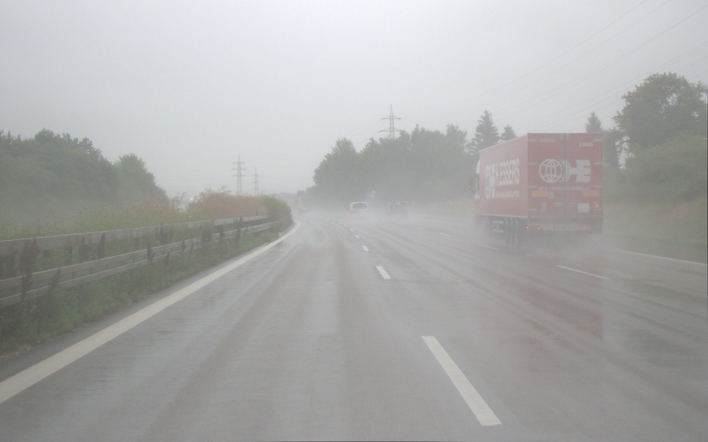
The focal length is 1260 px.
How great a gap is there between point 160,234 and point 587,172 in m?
20.6

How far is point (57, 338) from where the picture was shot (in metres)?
14.3

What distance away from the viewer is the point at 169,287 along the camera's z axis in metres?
23.6

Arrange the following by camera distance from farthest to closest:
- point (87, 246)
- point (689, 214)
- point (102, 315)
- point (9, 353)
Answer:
point (689, 214) > point (87, 246) > point (102, 315) > point (9, 353)

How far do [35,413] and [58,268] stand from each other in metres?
7.47

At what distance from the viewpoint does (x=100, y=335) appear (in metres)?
15.3

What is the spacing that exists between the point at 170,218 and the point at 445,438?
22.7 meters

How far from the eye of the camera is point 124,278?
2060 centimetres

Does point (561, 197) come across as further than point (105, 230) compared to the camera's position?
Yes

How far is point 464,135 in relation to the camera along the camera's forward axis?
42.9 meters

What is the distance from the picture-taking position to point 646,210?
42.0 m

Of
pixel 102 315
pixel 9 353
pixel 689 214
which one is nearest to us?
pixel 9 353

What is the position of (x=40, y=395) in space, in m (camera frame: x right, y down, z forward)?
(-2.53, 1.45, 10.25)

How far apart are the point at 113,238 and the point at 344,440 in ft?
39.7

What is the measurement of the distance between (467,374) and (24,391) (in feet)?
12.9

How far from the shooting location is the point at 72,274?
51.1 feet

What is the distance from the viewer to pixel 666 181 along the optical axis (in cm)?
4175

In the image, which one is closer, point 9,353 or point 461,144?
point 9,353

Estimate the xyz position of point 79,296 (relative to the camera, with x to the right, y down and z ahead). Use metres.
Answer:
(-3.62, 1.05, 16.79)

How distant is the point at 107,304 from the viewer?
17.2 metres

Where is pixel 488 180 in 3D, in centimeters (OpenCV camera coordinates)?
(463, -121, 4270)

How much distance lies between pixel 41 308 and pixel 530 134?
1170 inches

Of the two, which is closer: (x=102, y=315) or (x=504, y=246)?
(x=102, y=315)
